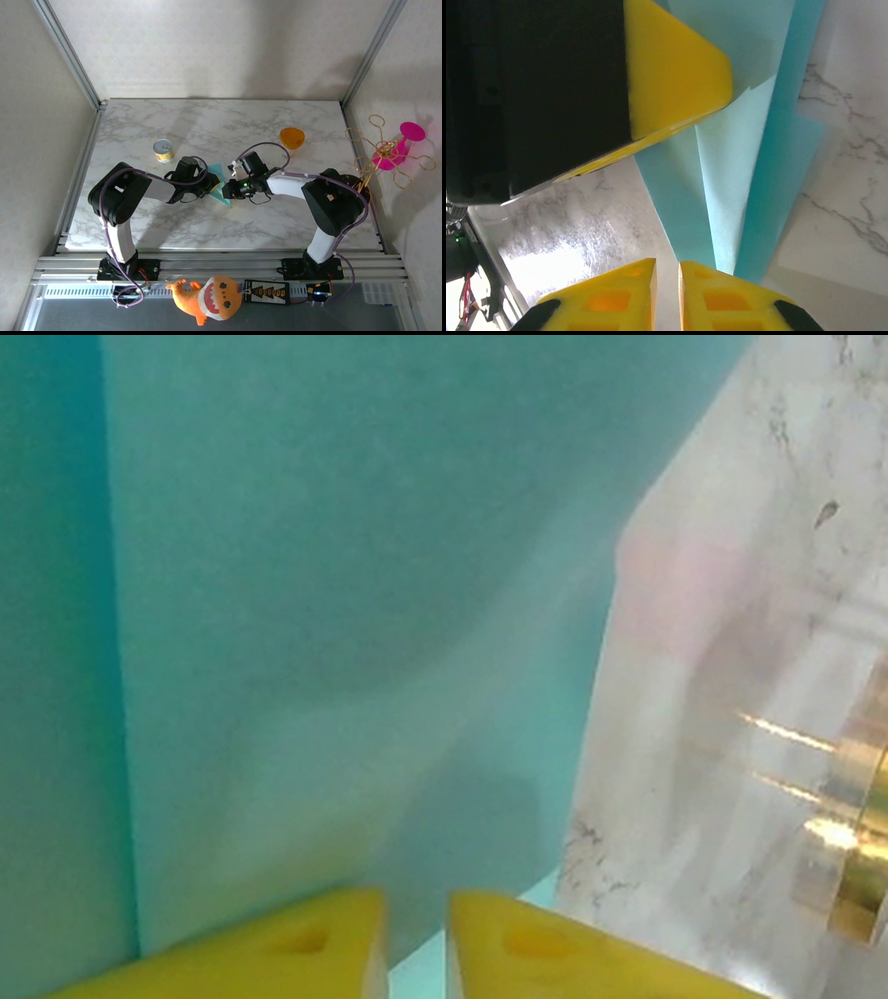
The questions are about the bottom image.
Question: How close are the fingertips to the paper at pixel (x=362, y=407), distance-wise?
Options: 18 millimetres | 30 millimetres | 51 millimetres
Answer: 51 millimetres

